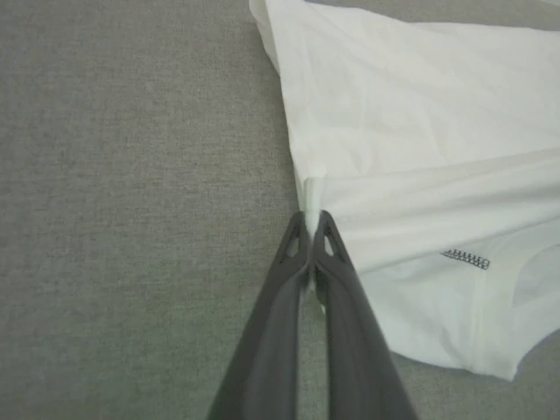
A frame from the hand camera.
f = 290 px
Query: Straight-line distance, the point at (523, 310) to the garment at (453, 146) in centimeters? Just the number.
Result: 11.2
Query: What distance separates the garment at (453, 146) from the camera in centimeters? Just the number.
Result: 17.9
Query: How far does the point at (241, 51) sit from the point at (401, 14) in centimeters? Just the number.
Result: 15.1
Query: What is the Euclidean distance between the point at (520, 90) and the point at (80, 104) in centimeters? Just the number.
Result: 31.3
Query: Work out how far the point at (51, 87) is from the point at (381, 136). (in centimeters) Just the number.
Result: 19.4
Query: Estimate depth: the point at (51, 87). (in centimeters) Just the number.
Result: 16.4
